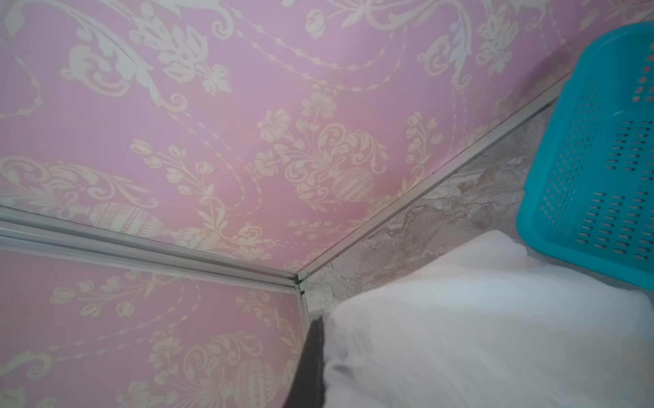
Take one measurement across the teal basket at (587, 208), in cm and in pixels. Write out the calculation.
Actual size ≈ 24.9 cm
Edges: (585, 50), (585, 267)
Size in pixels = 267 - 50 = 217 px
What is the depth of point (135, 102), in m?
0.261
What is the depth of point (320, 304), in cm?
54.2
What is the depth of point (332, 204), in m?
0.481
